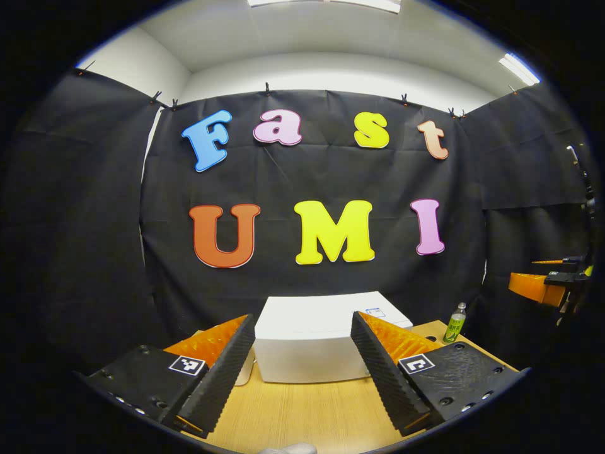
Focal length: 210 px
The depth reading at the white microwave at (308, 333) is 15 inches.
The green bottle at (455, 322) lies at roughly 18 inches from the camera.
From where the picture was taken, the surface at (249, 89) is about 30 inches away.
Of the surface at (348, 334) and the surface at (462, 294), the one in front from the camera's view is the surface at (348, 334).
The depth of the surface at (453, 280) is 30 inches.
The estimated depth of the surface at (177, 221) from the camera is 27 inches.
